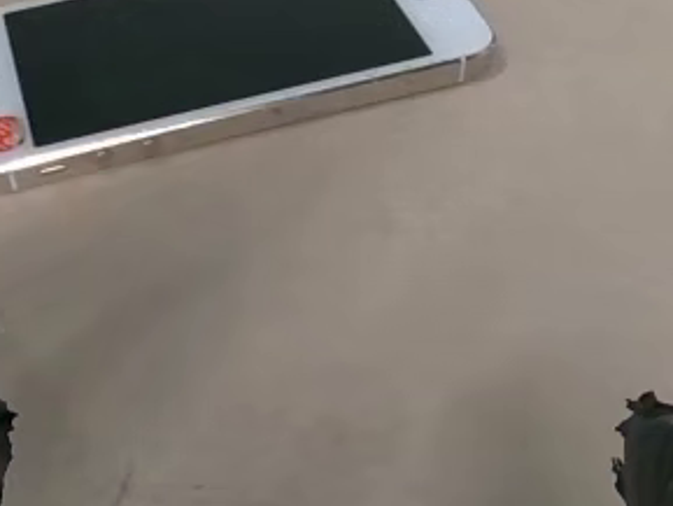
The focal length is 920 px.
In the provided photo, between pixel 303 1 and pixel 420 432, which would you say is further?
pixel 303 1

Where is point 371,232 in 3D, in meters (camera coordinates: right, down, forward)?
(0.006, -0.003, 0.171)

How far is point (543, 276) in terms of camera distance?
163 mm

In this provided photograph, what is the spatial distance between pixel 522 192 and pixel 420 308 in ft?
0.12

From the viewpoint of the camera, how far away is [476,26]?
0.21 m

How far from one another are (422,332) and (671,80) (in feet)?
0.29

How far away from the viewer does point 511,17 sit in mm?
217

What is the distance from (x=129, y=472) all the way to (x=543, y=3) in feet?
0.47

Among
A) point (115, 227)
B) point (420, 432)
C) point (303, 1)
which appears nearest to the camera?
point (420, 432)

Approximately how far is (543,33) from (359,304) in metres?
0.09

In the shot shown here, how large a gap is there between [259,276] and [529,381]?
49mm

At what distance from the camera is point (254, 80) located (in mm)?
198

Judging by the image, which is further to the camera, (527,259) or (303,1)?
(303,1)

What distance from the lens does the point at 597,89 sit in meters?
0.20

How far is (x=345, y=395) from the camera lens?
0.14m

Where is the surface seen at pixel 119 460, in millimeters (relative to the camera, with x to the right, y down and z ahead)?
(-34, 32, 138)

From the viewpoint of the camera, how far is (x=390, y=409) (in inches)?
5.61

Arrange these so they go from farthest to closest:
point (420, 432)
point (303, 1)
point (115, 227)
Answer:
point (303, 1)
point (115, 227)
point (420, 432)

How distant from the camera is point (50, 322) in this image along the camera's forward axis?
0.518 feet

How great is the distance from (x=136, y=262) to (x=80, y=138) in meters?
0.03

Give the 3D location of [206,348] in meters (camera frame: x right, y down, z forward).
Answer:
(-0.022, 0.016, 0.153)

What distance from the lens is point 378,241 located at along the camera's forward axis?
169mm
